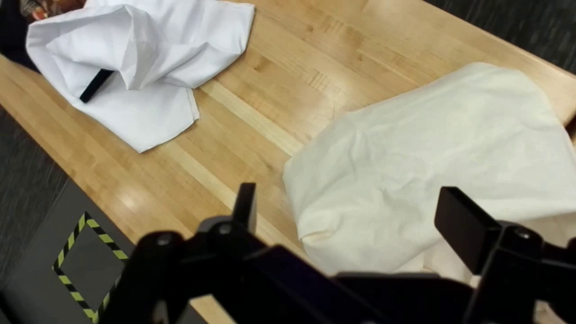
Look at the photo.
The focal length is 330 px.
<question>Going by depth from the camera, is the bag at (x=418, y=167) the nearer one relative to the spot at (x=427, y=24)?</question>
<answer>yes</answer>
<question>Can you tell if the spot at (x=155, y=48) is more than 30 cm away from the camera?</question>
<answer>yes</answer>
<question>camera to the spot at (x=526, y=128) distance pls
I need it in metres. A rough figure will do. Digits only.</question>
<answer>0.31</answer>
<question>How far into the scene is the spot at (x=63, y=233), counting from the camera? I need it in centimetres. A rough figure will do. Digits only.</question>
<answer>205</answer>
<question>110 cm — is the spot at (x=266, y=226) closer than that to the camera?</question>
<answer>yes</answer>
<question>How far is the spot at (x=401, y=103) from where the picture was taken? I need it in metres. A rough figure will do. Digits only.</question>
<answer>0.40</answer>
